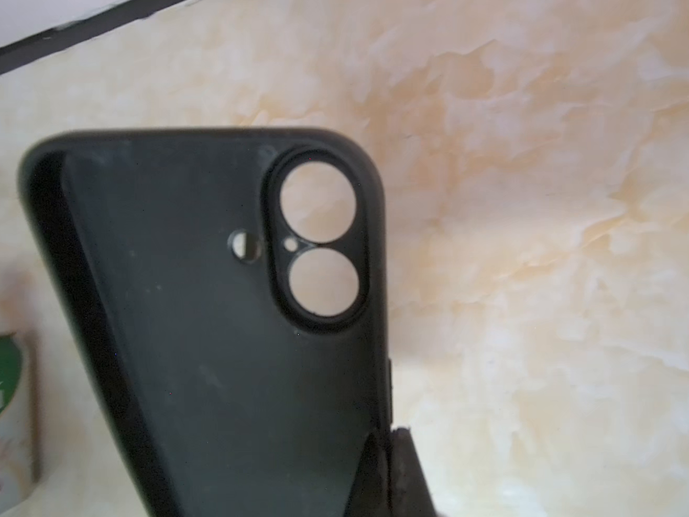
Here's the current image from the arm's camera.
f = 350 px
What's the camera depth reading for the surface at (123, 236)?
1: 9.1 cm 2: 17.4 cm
1

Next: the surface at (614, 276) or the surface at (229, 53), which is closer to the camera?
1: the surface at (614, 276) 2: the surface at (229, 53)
1

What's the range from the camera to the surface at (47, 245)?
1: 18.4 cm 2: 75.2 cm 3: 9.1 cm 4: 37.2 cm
3

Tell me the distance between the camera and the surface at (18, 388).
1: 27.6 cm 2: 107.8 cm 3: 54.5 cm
1

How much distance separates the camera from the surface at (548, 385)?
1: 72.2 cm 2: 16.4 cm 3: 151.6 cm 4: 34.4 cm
2

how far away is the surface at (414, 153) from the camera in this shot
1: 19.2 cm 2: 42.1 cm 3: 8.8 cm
1

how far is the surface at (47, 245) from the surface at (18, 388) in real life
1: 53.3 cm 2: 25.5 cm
2

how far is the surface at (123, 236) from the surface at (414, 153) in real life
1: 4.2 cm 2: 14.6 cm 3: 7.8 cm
2

